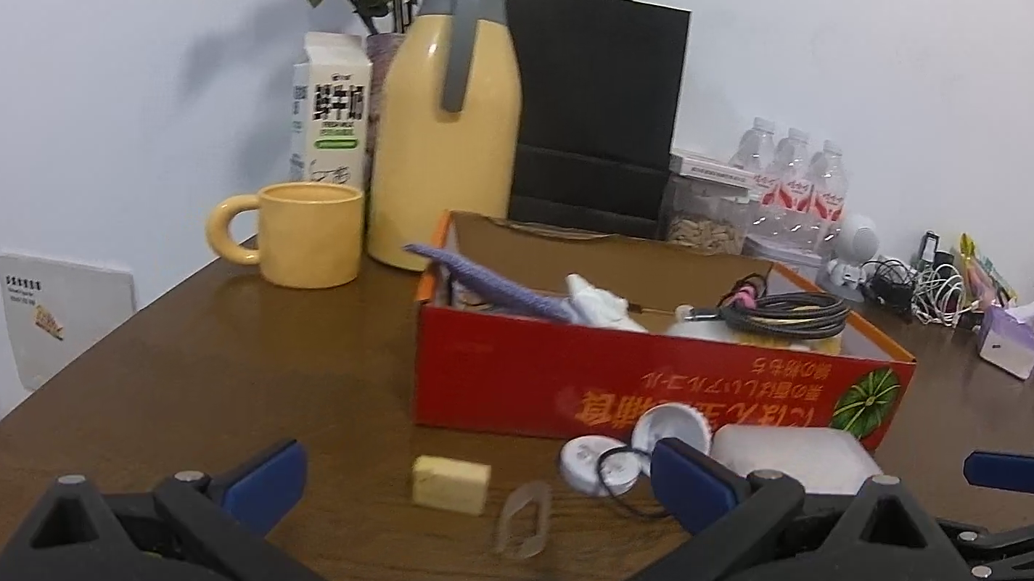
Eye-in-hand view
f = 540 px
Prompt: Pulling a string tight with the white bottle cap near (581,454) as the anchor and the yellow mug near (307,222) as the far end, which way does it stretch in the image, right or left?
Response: Left.

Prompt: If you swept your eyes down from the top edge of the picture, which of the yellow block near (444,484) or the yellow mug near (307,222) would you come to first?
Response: The yellow mug.

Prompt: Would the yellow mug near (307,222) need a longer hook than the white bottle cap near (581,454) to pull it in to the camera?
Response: Yes.

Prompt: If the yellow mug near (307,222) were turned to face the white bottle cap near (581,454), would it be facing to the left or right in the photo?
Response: Right.

